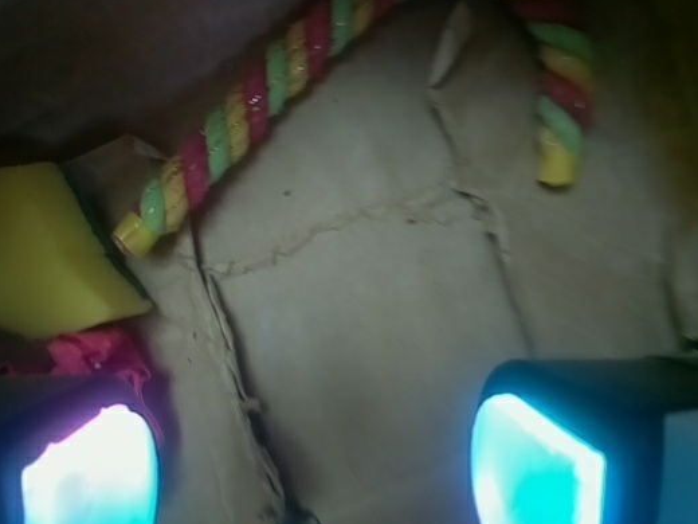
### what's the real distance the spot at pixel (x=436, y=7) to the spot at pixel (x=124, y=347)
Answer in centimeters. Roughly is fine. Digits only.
16

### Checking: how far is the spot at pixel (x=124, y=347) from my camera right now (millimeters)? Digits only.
137

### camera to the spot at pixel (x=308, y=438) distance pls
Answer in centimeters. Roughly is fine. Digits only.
15

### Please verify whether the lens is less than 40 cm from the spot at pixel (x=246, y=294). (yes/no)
Yes

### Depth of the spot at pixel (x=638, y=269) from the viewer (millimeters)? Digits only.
158

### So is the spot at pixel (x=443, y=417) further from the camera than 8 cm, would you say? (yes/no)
Yes

